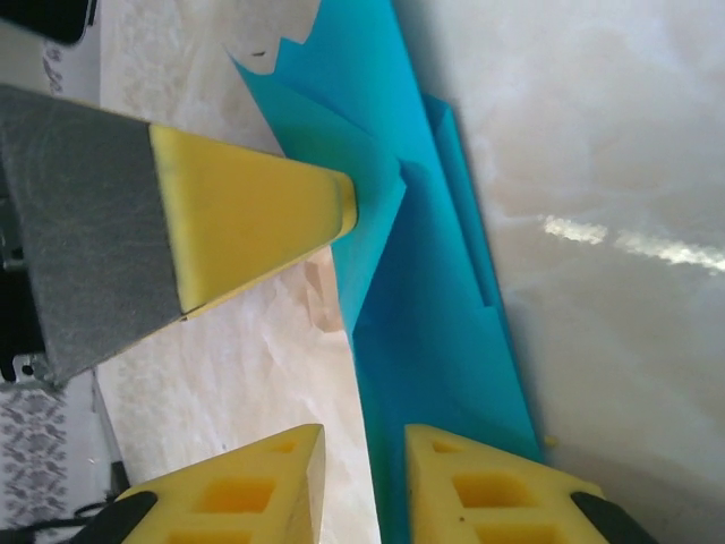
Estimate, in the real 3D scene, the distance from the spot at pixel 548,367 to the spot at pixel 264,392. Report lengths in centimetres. About 12.2 centimetres.
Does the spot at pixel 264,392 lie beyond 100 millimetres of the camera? Yes.
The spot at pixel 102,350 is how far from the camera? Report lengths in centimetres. About 7.9 centimetres.
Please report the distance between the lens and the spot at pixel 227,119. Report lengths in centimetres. About 20.0 centimetres.
